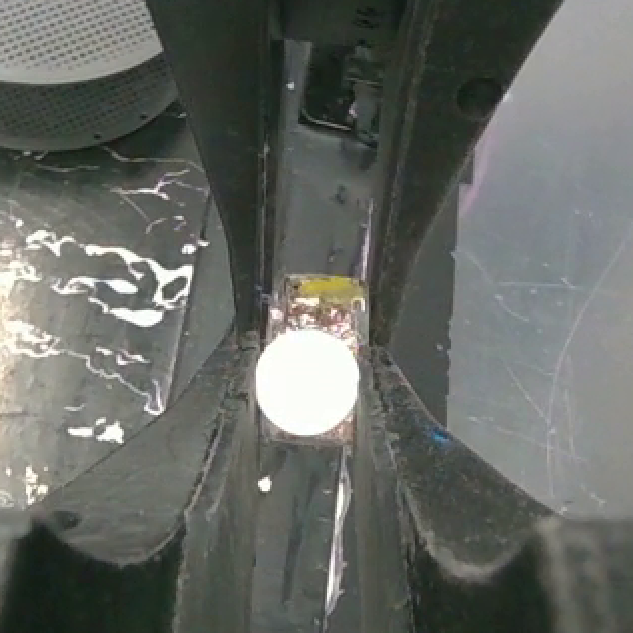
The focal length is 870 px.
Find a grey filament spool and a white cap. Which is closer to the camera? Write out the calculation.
Grey filament spool: pixel (7, 21), depth ≈ 43.8 cm
White cap: pixel (307, 365), depth ≈ 13.0 cm
Comparison: 13.0 < 43.8
Closer: white cap
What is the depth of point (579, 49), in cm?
62.2
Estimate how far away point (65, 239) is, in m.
0.468
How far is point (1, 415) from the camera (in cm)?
42.3
